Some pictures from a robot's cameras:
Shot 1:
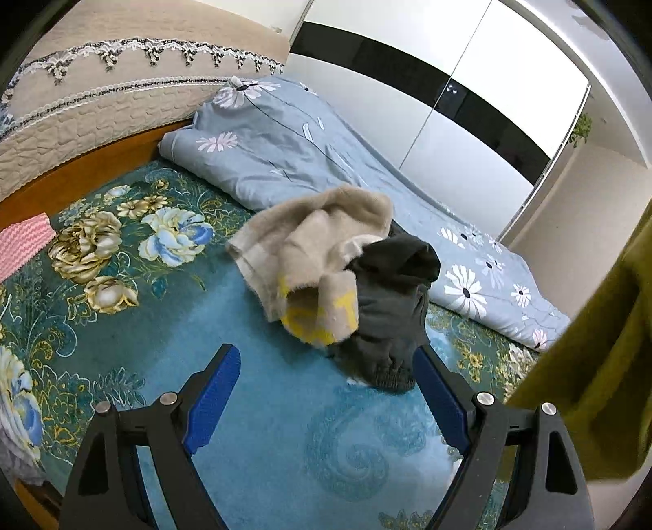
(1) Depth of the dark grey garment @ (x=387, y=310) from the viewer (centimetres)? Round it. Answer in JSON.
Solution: {"estimate_cm": 42}
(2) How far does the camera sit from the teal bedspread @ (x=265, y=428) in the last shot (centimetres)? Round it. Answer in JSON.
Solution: {"estimate_cm": 31}
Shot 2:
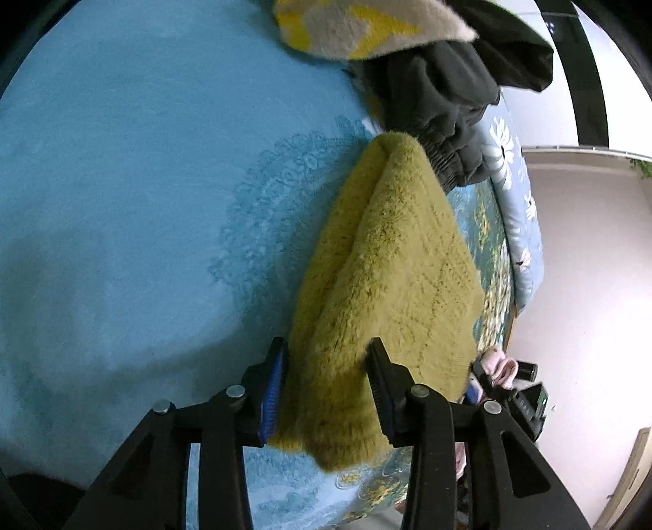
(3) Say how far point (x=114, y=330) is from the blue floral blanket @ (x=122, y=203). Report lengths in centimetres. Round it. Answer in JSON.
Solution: {"estimate_cm": 7}
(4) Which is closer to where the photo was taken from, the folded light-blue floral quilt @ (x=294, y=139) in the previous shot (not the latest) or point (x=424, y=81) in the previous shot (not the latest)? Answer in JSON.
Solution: {"estimate": "folded light-blue floral quilt @ (x=294, y=139) in the previous shot (not the latest)"}
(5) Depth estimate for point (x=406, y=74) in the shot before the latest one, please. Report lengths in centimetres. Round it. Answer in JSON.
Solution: {"estimate_cm": 116}
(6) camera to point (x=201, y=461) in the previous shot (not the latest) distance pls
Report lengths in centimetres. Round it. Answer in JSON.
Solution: {"estimate_cm": 23}
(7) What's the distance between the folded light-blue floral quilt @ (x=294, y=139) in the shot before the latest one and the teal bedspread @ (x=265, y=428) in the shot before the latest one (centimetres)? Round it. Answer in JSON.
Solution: {"estimate_cm": 80}
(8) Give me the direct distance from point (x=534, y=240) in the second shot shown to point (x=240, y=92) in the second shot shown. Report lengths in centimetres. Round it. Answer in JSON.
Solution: {"estimate_cm": 113}
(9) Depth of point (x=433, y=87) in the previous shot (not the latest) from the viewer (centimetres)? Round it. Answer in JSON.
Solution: {"estimate_cm": 116}
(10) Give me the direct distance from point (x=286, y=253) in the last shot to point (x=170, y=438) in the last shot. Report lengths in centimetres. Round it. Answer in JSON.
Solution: {"estimate_cm": 13}
